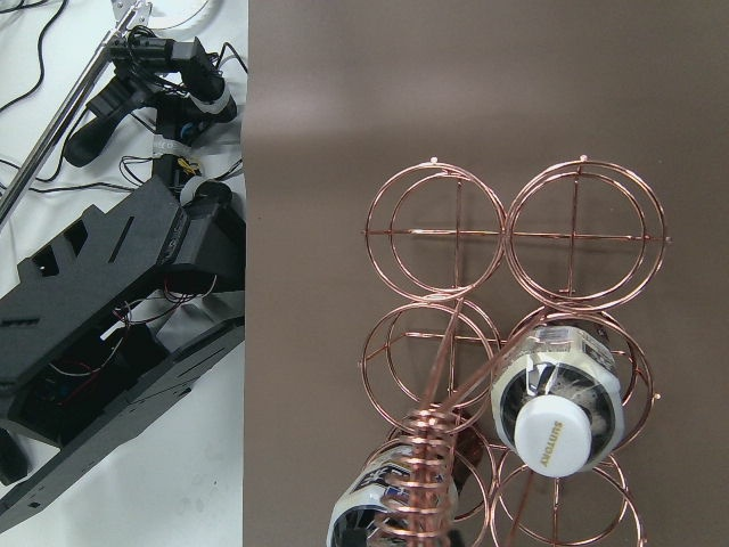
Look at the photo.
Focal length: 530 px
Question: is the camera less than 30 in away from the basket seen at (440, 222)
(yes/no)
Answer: yes

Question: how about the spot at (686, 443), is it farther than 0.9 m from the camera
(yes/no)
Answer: no

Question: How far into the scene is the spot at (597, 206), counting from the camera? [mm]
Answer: 417 mm

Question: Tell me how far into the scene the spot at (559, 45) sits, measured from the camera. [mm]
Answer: 419 mm

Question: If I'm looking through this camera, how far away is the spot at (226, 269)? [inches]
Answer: 19.9 in

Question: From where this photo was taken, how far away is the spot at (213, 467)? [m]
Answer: 0.620 m

